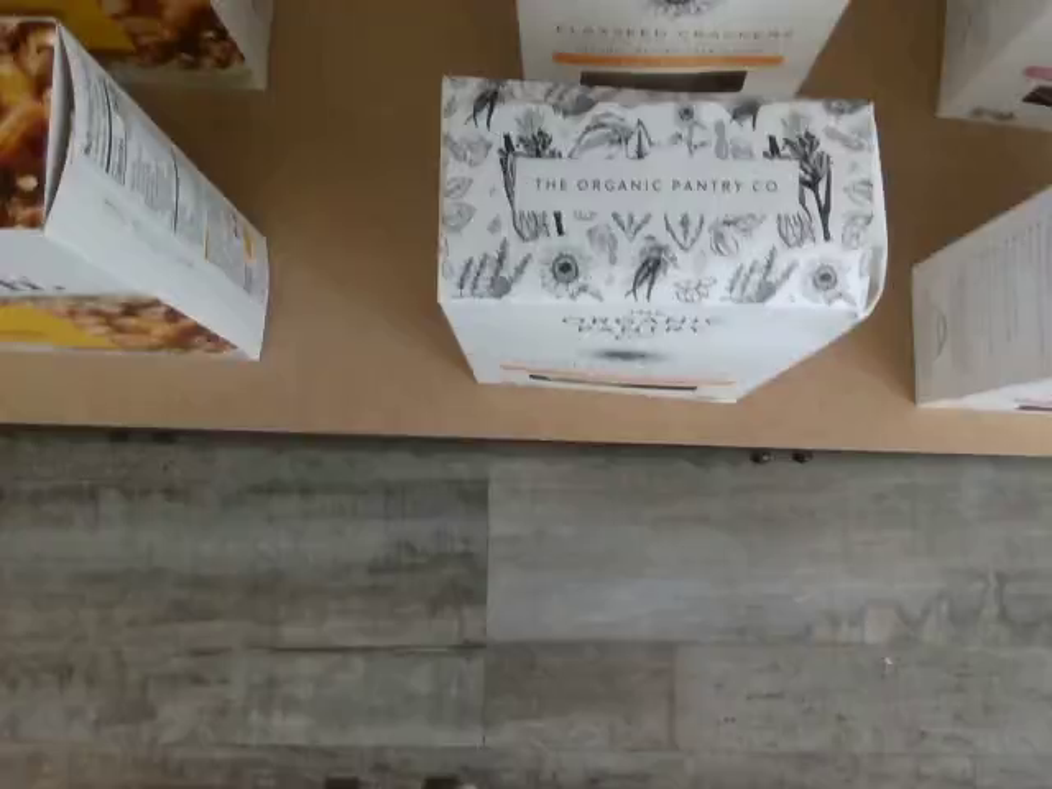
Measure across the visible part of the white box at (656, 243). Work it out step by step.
Physical size ≈ 12.2 cm
Edges: (440, 230), (885, 257)
Apparent size = √((885 - 440)² + (257 - 230)²) = 446 px
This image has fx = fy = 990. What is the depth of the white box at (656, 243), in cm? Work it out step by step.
Distance from the camera = focal length · physical size / apparent size = 990 · 12.2 / 446 = 27.1 cm
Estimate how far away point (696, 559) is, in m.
0.518
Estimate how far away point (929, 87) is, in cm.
47.0
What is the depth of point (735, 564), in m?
0.517
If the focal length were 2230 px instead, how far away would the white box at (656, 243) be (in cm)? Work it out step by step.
Distance from the camera = focal length · physical size / apparent size = 2230 · 12.2 / 446 = 61.0 cm
